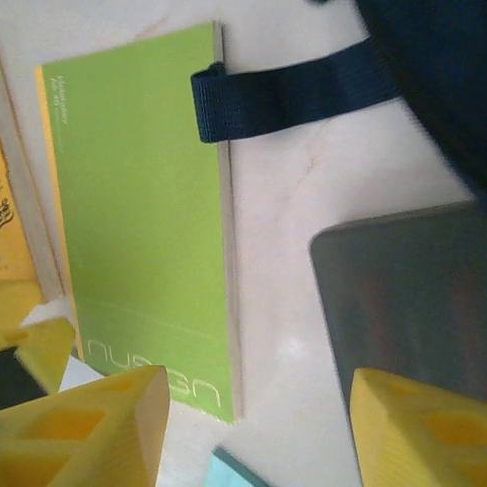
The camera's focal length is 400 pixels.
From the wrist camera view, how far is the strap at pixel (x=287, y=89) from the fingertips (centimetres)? 12.1 cm
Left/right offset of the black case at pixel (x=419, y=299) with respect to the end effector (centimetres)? Right by 5.7 cm
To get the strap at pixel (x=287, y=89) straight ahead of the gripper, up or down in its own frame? Up
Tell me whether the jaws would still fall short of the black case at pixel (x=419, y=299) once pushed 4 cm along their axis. Yes
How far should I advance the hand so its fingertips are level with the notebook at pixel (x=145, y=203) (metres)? 0.152 m
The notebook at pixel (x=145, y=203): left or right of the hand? Left
